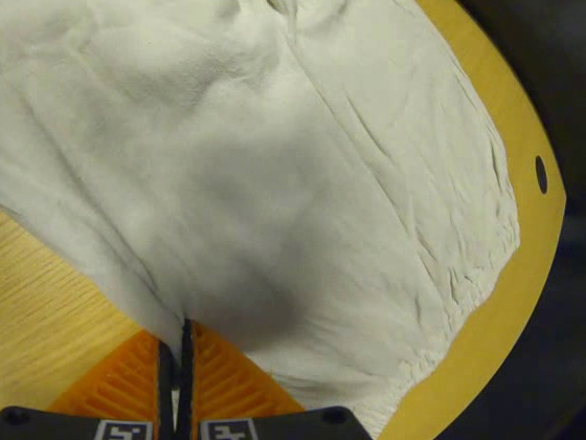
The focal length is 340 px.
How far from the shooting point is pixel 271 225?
174 millimetres

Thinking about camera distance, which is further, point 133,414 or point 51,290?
point 51,290

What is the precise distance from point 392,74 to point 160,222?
0.217 meters

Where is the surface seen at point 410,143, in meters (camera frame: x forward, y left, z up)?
(0.236, -0.092, 0.060)

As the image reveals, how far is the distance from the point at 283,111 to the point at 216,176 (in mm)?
61

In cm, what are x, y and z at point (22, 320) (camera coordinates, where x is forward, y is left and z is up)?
(12.2, 13.0, -6.4)

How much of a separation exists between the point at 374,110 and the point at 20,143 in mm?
221

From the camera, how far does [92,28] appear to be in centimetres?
13.7

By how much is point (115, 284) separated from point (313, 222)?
10.9 cm

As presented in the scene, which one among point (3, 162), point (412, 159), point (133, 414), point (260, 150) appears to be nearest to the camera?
point (133, 414)

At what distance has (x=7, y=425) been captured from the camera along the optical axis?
4.2 centimetres

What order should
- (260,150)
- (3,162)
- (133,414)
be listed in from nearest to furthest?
1. (133,414)
2. (3,162)
3. (260,150)

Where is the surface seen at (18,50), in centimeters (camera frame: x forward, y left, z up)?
(11.7, 14.5, 11.0)

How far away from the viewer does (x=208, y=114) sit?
0.538 ft

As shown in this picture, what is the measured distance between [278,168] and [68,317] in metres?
0.143

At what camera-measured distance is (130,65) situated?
0.145 meters

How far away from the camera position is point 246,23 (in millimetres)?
180

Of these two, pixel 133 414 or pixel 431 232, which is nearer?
pixel 133 414

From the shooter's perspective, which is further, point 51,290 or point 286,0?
point 286,0

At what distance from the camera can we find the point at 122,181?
0.142 m

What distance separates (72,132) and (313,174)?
13.3cm

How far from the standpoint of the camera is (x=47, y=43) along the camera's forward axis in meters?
0.125

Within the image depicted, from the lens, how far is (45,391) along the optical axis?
0.407ft
